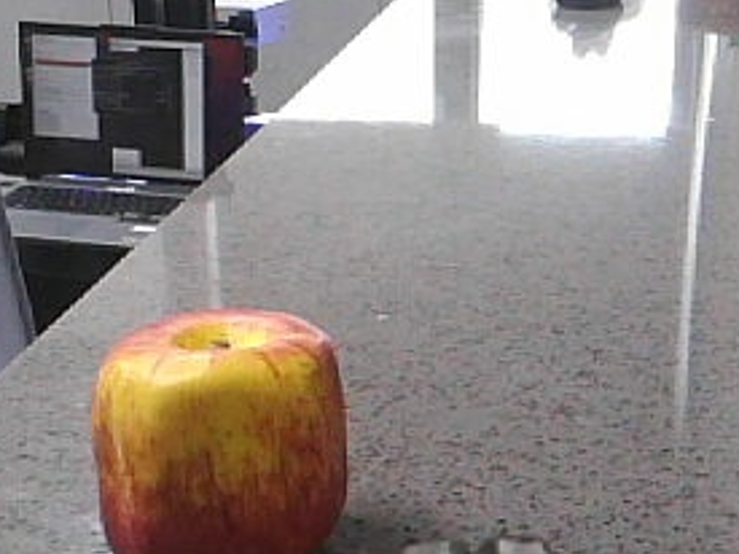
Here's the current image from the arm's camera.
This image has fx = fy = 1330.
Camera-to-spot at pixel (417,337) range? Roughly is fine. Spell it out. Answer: Twenty-one inches.
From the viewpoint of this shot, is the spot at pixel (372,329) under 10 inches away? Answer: No.
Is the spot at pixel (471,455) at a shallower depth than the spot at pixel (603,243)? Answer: Yes.
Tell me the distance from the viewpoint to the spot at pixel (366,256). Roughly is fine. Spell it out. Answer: Twenty-five inches.
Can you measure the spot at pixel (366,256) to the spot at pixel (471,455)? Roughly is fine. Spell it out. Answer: Eight inches.
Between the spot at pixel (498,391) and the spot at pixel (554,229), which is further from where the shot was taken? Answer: The spot at pixel (554,229).
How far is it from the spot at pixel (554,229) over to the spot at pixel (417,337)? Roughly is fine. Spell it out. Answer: Six inches.
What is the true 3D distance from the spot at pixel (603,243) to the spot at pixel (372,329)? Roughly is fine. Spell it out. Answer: Six inches.
